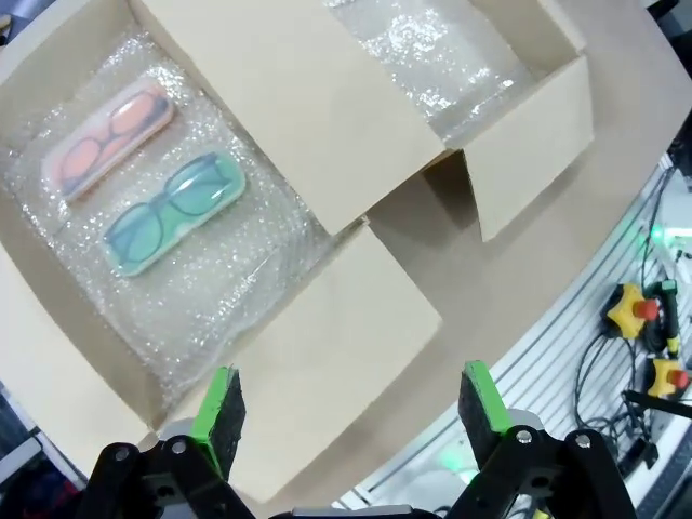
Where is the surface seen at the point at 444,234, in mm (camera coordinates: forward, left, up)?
(435, -113, 36)

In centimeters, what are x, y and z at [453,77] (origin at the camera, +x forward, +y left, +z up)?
(42.8, -13.2, 22.9)

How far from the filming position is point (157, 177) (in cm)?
37.9

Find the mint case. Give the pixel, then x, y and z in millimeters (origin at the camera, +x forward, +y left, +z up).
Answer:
(174,212), at (370, 174, 54)

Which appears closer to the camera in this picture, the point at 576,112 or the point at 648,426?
the point at 576,112

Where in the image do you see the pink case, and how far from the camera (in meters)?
[109,140], 0.368 meters

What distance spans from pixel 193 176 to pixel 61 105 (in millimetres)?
203

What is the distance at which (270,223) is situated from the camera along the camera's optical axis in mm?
402

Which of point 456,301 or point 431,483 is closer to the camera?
point 456,301

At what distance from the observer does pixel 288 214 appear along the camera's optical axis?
0.406m

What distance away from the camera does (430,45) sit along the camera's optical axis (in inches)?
16.81

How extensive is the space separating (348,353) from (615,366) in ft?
2.192

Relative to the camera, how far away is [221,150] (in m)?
0.393

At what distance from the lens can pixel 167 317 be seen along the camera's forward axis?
37.7 cm

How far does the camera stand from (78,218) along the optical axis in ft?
1.185

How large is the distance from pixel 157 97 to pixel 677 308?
40.14 inches

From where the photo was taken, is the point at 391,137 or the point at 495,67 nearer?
the point at 391,137

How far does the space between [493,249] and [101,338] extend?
1.447 ft

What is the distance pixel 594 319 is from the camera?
0.646 metres
